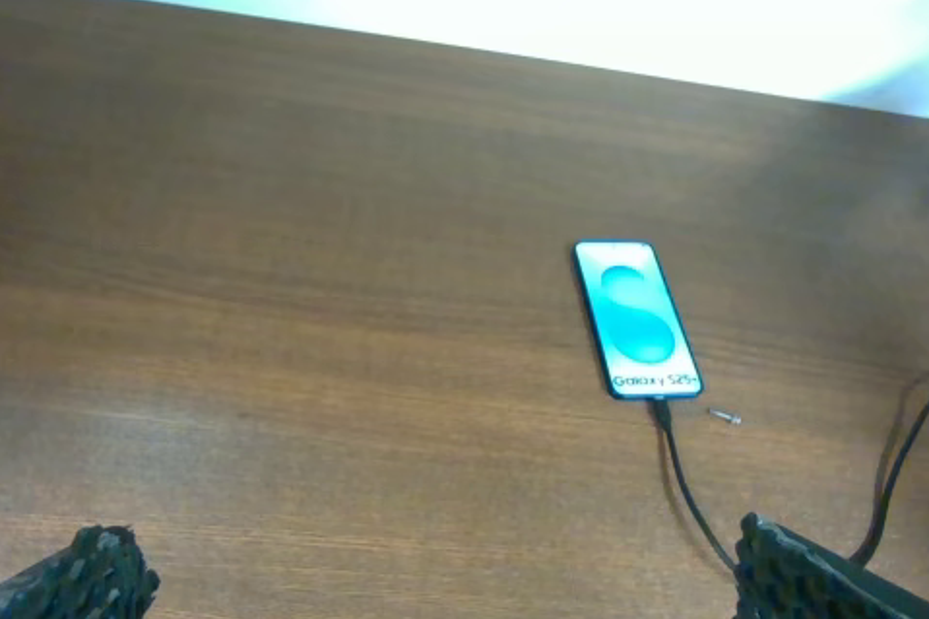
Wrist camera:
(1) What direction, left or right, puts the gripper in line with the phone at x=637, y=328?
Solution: right
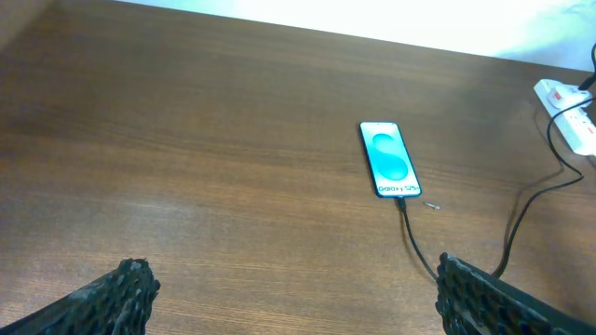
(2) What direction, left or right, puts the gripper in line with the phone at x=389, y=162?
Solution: right
